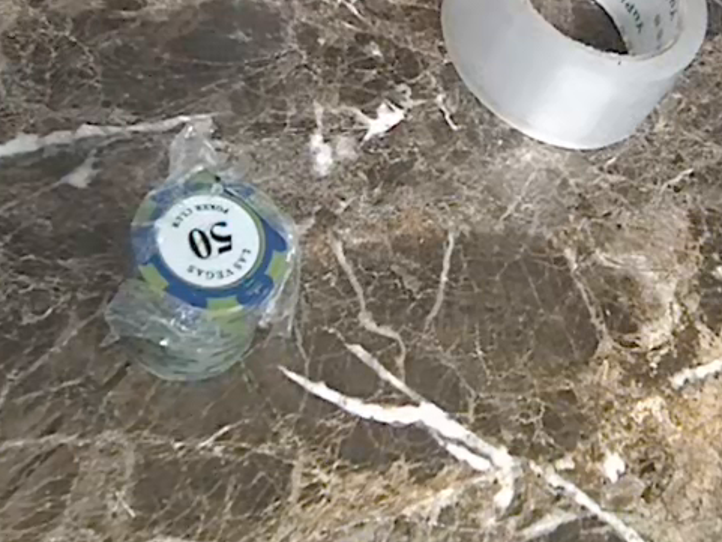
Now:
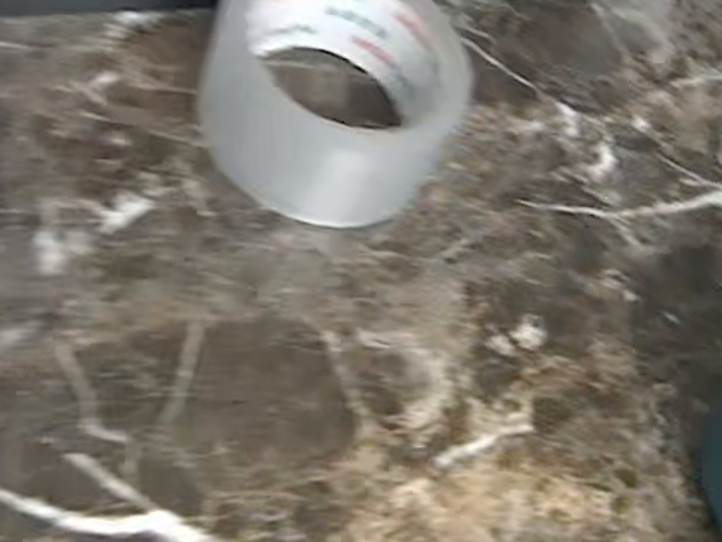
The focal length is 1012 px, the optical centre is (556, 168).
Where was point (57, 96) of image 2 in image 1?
[319, 6]
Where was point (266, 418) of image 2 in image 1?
[516, 326]
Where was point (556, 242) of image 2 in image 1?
out of view
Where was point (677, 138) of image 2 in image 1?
out of view
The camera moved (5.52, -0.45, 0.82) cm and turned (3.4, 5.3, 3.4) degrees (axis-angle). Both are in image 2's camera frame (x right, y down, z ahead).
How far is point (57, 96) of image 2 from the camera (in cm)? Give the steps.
Same point in image 1: (319, 6)
Lens distortion: small, but non-square pixels can throw off triangulation
Depth: about 37.3 cm
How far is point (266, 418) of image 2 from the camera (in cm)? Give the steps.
Same point in image 1: (516, 326)
Lens distortion: small, but non-square pixels can throw off triangulation
Depth: about 34.0 cm
